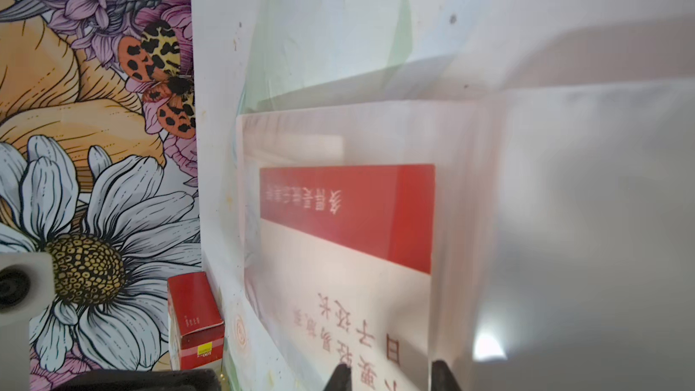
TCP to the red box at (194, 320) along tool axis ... 18.9 centimetres.
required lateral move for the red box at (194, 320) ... Left.
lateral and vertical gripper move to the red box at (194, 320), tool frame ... Left: 23.6 centimetres, down: 17.5 centimetres.
